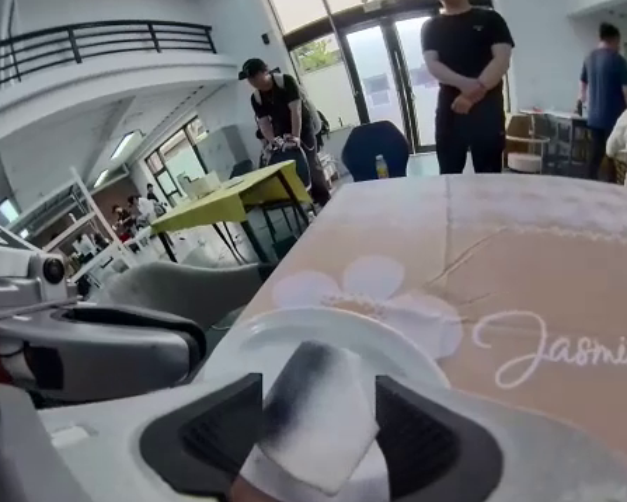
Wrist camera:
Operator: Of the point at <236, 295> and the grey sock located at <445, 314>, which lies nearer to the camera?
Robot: No grey sock in view.
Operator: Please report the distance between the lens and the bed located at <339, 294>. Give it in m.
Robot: No bed visible.
